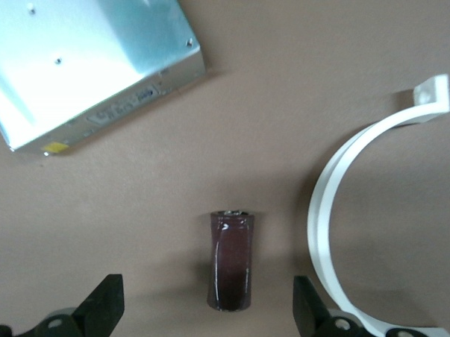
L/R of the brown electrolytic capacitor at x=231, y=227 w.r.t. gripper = right
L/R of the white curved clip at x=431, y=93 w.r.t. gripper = right
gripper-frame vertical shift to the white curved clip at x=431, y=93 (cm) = 11.7 up
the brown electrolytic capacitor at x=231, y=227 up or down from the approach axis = up
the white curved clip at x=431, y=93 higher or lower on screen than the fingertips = higher
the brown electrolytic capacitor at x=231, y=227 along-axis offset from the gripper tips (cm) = 2.3
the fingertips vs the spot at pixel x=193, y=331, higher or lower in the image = higher
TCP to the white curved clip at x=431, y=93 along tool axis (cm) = 3.2
